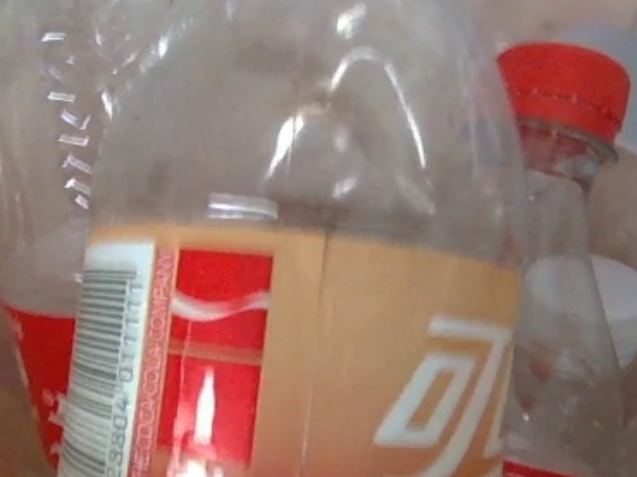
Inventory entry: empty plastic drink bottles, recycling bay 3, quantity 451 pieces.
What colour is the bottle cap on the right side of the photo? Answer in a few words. It is red.
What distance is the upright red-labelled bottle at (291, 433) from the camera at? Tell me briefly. Around 7.0 centimeters.
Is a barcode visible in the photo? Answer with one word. Yes
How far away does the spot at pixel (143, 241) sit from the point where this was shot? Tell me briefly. Somewhere near 8.1 centimeters.
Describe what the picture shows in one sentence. The picture is a close-up of several clear plastic drink bottles, with an orange-labelled one in front and others with red parts on either side.
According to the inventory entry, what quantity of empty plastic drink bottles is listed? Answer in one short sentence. The quantity listed is 451 pieces.
